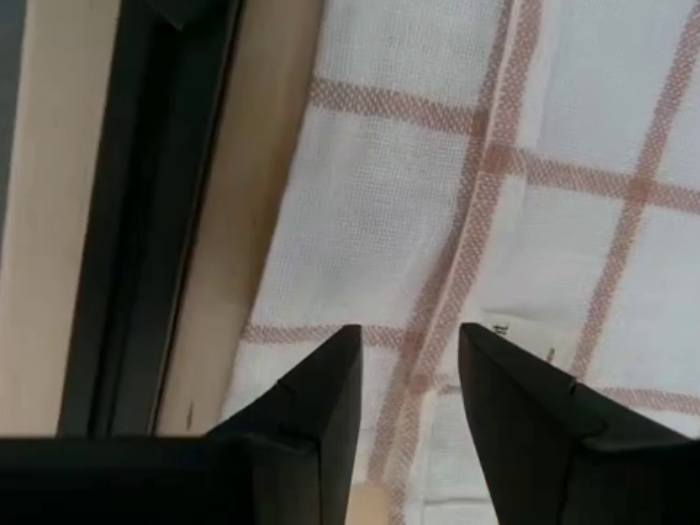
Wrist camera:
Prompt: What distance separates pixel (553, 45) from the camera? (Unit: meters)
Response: Roughly 0.11 meters.

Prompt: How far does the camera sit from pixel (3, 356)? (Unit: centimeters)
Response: Roughly 12 centimeters.

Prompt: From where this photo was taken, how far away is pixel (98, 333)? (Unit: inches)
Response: Roughly 4 inches.

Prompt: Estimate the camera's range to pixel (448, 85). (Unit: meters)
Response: Roughly 0.11 meters.

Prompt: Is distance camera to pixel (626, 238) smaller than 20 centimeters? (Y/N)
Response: Y.

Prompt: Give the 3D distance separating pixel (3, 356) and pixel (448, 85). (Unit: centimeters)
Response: Roughly 13 centimeters.

